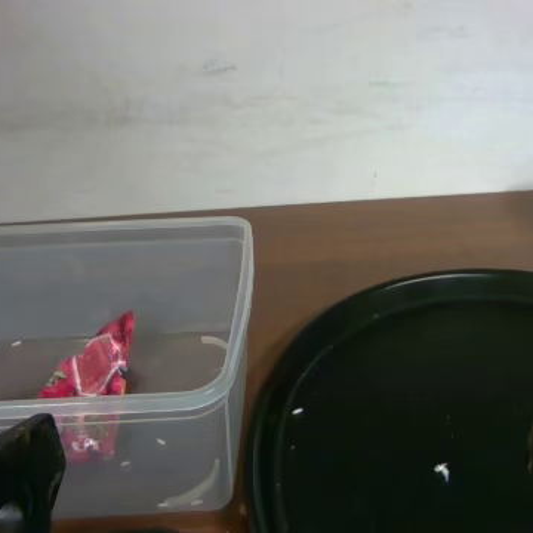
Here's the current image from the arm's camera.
The shiny red snack wrapper, left of the hand or right of it?
A) left
B) right
Answer: A
9 centimetres forward along the gripper axis — would that still leave it short of the shiny red snack wrapper?
A) No
B) Yes
Answer: B
